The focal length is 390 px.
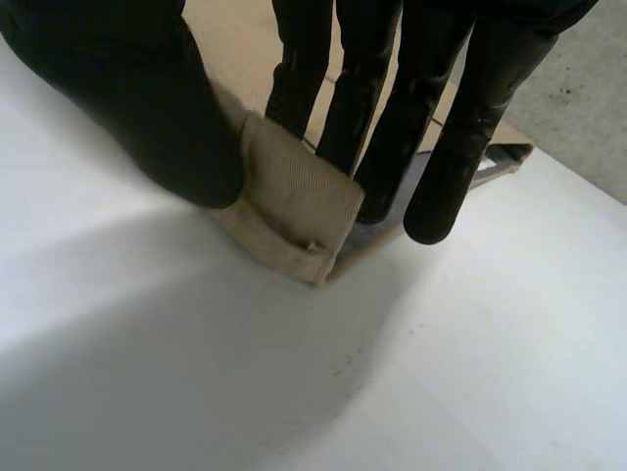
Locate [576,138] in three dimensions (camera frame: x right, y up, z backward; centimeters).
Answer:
(36.6, 12.8, -52.6)

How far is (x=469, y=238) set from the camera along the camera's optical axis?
0.702ft

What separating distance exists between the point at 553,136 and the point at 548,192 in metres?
0.226

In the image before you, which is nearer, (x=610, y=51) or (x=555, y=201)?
(x=555, y=201)

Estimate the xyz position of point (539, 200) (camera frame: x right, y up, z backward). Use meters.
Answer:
(0.200, 0.028, -0.335)

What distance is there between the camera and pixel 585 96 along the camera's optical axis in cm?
50.7

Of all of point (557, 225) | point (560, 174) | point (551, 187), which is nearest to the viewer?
point (557, 225)

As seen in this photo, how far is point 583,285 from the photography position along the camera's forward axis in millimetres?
237

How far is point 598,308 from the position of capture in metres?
0.221

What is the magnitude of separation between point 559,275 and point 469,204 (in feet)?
0.223

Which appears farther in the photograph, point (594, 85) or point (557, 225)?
point (594, 85)

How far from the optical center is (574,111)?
518 mm

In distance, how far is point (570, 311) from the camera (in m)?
0.204

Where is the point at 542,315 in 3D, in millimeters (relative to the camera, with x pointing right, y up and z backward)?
(115, -41, -189)

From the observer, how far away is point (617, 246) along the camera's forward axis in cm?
33.9

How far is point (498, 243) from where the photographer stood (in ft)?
0.738

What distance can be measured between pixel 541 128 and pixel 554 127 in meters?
0.016

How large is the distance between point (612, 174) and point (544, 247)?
0.371m

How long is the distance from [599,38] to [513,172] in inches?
10.89

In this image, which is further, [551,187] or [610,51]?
[610,51]

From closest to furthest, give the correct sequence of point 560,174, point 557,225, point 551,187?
point 557,225
point 551,187
point 560,174

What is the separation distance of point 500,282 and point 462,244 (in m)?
0.026

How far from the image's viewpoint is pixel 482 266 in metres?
0.198
